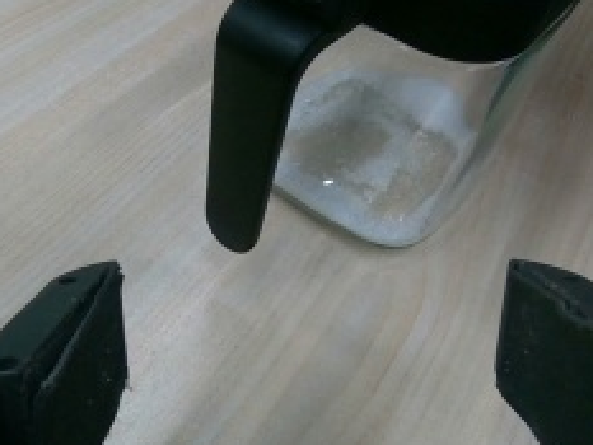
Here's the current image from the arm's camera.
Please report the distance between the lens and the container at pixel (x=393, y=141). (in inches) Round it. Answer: 8
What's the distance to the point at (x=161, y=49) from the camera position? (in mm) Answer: 221
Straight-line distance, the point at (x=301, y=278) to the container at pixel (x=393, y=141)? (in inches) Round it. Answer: 3
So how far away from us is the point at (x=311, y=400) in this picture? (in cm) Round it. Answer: 14
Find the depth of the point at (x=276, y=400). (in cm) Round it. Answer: 13
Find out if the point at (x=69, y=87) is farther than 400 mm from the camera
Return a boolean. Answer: false
